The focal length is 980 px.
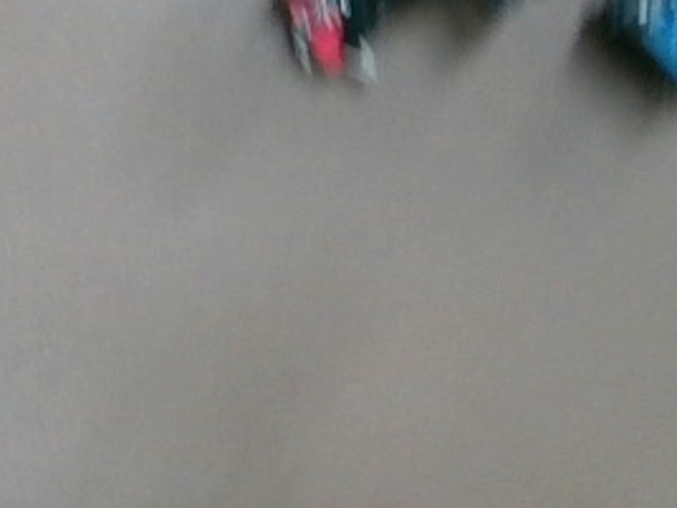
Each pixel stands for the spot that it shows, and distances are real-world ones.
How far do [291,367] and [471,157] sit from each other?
7.9 centimetres

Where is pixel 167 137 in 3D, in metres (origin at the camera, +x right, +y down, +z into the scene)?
(-0.048, -0.033, 0.269)

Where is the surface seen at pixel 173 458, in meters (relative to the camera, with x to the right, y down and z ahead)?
(-0.049, 0.060, 0.285)

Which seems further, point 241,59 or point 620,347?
point 620,347

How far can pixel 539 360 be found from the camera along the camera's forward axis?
11.68 inches

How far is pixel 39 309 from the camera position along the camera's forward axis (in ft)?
0.893

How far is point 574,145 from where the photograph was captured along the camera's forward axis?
0.287 m

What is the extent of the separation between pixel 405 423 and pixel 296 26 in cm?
11.9

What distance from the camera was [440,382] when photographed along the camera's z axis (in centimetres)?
29.4

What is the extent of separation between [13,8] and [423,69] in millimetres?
115

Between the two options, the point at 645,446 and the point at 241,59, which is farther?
the point at 645,446

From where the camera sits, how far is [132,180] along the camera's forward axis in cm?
27.0

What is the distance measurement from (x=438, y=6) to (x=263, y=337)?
10.5cm

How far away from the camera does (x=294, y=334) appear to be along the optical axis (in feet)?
0.933

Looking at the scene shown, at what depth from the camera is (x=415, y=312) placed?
28.9cm

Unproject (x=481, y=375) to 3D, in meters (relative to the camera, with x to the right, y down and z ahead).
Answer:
(0.040, 0.035, 0.295)

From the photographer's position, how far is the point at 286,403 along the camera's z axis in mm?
288

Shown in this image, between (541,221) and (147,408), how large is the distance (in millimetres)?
125

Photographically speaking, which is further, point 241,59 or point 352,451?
point 352,451

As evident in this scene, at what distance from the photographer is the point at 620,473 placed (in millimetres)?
307

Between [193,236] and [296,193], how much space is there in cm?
3.2
